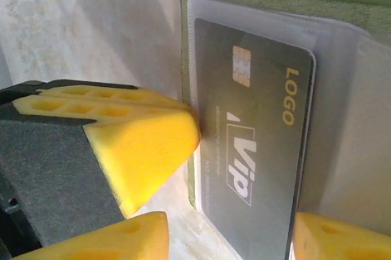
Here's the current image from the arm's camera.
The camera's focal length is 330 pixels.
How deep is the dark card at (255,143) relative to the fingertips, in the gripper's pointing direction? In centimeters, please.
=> 1.6
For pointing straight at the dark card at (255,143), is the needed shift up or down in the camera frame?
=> up
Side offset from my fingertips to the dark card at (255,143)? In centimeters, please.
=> right: 0.7
